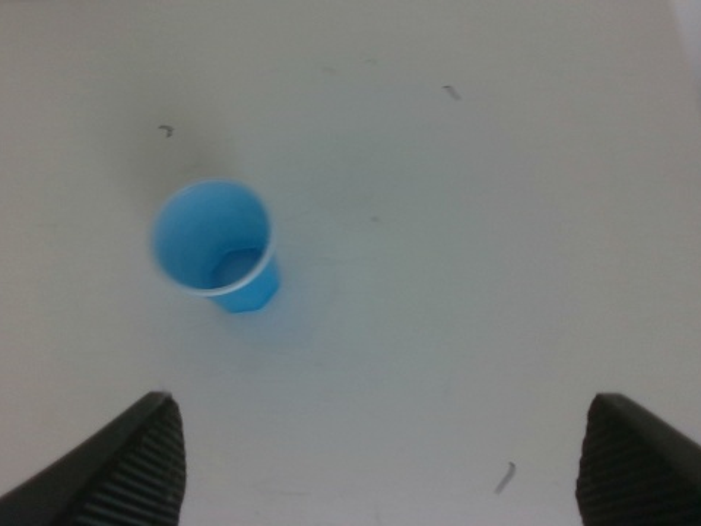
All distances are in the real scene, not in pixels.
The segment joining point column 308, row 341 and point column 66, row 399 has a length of 15.8 centimeters.
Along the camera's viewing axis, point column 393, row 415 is 39.6 centimeters out.
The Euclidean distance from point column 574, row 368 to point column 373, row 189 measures 17.5 centimeters.
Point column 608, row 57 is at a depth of 48.2 centimeters.
